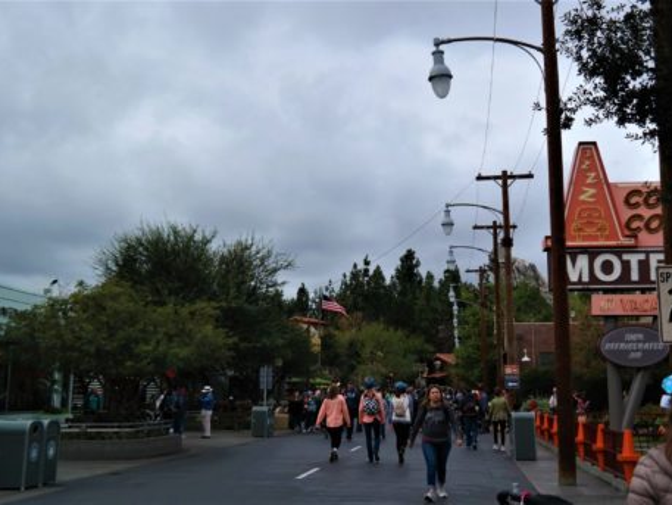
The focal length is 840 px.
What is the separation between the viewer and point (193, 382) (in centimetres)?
3564

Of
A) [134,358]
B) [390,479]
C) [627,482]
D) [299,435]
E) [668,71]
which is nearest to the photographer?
[668,71]

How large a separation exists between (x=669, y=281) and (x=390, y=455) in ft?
41.3

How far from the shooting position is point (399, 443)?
58.1 feet

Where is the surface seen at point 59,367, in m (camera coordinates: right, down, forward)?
(-6.64, 2.76, 20.56)

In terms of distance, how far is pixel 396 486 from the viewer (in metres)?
13.5

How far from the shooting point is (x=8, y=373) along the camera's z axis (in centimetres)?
2481

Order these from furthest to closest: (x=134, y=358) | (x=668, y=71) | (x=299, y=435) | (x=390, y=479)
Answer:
(x=299, y=435) → (x=134, y=358) → (x=390, y=479) → (x=668, y=71)

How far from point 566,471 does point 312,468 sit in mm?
5250

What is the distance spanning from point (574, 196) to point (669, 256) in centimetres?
1357

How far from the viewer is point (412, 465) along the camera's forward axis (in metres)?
17.2

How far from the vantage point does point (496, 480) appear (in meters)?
14.8

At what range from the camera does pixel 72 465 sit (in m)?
18.0

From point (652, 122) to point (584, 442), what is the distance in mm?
9514

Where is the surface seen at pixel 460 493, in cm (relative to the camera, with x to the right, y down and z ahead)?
(192, 371, 1284)

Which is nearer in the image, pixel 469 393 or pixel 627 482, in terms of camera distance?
pixel 627 482

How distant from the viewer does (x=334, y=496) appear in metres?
12.1

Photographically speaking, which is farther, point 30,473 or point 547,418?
point 547,418

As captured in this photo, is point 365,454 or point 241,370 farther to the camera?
point 241,370

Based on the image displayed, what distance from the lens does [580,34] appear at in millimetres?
9980

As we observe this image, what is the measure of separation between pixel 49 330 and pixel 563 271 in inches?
474

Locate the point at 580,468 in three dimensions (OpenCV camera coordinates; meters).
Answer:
(4.77, 4.23, 16.21)

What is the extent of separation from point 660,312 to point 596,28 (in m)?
3.58
